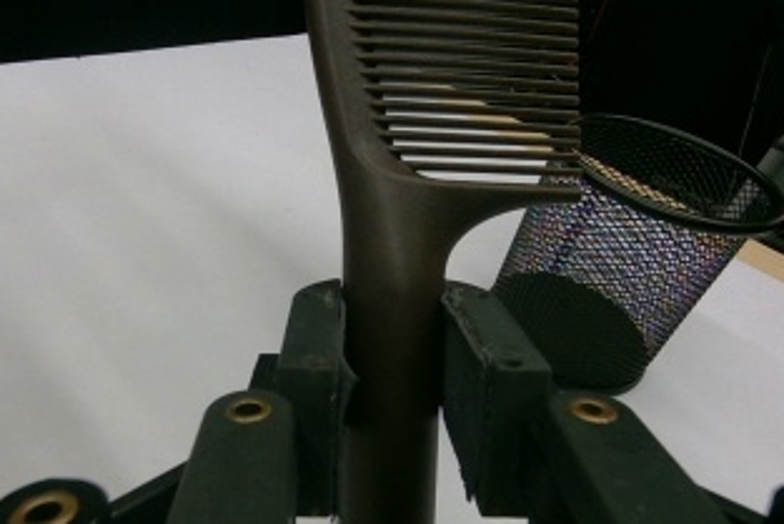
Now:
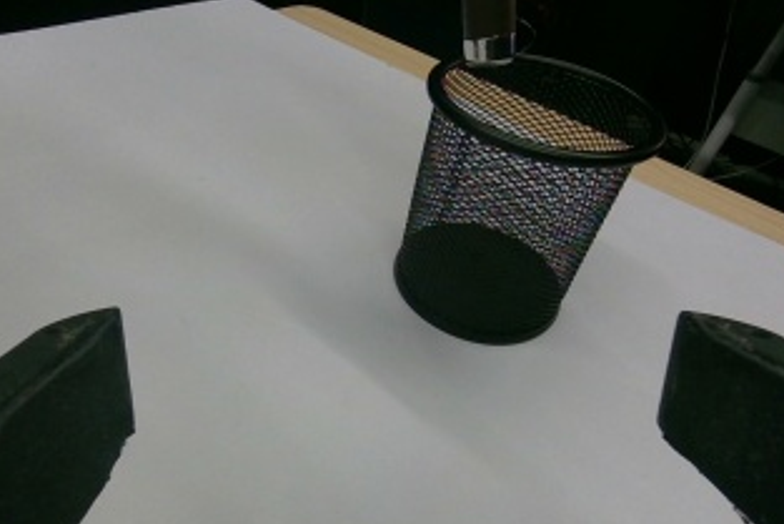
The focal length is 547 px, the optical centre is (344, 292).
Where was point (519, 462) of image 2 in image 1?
hidden
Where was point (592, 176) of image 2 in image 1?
[713, 243]
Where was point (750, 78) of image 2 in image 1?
[776, 147]
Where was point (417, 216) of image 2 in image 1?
[512, 261]
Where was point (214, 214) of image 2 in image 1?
[297, 245]
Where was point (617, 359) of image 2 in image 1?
[703, 423]
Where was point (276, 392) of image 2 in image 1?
hidden
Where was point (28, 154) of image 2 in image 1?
[115, 172]
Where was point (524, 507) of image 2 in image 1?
out of view
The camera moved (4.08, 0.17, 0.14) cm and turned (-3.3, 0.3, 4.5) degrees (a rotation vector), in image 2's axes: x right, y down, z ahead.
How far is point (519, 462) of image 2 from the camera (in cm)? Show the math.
Same point in image 1: hidden, so can't triangulate
Estimated depth ≈ 20.3 cm
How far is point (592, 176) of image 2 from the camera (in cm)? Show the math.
Same point in image 1: (713, 243)
Lens distortion: small
With the camera's turn undone = (713, 243) rotated by (3.3, -0.3, -4.5) degrees = (706, 182)
Parallax in x = 706 - 592 = 114 px
Pixels from centre = 706 - 344 = 362 px
Depth = (focal length · move right - pixels from centre · move ahead) / parallax = (547 · 4.08 - 362 · 0.14) / 114 = (2231.76 - 50.68) / 114 = 2181.08 / 114 = 19.1 cm
